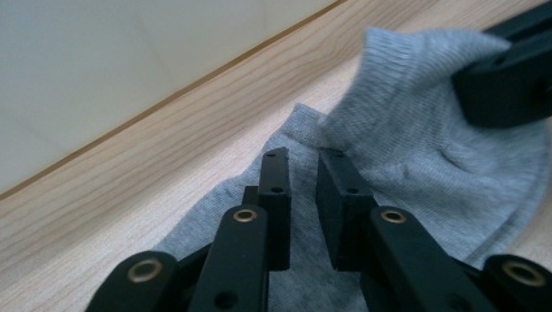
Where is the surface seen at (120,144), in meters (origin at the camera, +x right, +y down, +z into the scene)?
(-0.075, -0.005, 0.136)

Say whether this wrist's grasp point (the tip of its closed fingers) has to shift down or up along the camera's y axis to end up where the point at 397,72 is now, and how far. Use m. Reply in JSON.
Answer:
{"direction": "up", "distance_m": 0.030}

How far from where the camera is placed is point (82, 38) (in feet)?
0.32

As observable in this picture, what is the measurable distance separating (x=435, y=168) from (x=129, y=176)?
0.12m

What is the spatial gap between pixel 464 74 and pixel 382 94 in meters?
0.02

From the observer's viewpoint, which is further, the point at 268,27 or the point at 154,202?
the point at 268,27

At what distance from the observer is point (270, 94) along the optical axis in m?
0.14

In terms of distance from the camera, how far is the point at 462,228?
0.280 ft

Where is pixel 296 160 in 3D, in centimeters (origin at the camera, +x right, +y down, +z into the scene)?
(0.7, 0.2, 10.5)

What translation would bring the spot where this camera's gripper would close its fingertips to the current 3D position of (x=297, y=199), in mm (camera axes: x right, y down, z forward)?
(-2, 8, -15)

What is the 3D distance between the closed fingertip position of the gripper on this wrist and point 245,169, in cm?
2.2

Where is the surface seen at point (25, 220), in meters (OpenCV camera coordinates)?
(-0.107, 0.027, 0.120)

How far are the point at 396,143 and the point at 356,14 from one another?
11.8cm

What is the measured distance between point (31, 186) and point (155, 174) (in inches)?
2.29

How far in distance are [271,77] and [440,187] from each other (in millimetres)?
98

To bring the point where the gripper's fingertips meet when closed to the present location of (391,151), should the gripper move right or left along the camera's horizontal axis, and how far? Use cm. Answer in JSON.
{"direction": "right", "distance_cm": 2.6}

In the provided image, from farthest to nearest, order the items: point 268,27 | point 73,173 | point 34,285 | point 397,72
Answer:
point 268,27 > point 73,173 > point 34,285 > point 397,72

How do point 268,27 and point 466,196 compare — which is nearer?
point 466,196

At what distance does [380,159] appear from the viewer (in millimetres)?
89

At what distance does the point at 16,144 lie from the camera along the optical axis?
4.36 inches

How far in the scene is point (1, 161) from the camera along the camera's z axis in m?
0.11

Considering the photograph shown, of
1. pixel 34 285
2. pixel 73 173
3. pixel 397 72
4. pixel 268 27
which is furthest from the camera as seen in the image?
pixel 268 27

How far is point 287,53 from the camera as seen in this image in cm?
15.8

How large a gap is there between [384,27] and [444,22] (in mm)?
34

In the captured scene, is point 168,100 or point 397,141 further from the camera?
point 168,100

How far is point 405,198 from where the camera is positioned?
0.293 ft

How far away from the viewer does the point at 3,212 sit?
122mm
